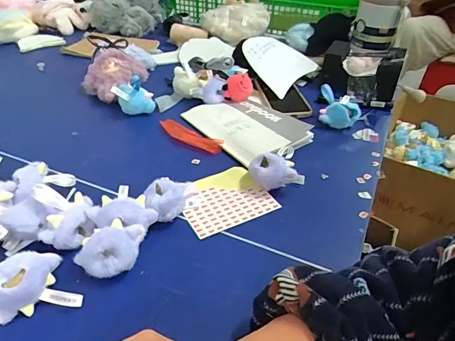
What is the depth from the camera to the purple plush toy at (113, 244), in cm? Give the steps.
Opposite edges: (119, 219), (88, 275)
Actual size parallel to the image plane ≈ 7.0 cm
Size in pixels = √((119 - 88)² + (275 - 219)²) = 64 px
Focal length ≈ 360 px
Depth = focal length × actual size / size in pixels = 360 × 7.0 / 64 = 39.4 cm
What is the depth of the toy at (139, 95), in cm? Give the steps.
Opposite edges: (117, 102), (155, 102)
Actual size parallel to the image plane ≈ 6.9 cm
Size in pixels = 155 - 117 = 38 px
Depth = focal length × actual size / size in pixels = 360 × 6.9 / 38 = 65.4 cm
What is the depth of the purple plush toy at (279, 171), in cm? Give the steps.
Opposite edges: (251, 176), (304, 176)
Actual size parallel to the image plane ≈ 7.5 cm
Size in pixels = 304 - 251 = 53 px
Depth = focal length × actual size / size in pixels = 360 × 7.5 / 53 = 50.9 cm
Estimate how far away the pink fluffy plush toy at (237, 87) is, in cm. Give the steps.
Opposite edges: (225, 91), (253, 91)
Actual size parallel to the image plane ≈ 5.6 cm
Size in pixels = 253 - 225 = 28 px
Depth = focal length × actual size / size in pixels = 360 × 5.6 / 28 = 72.0 cm
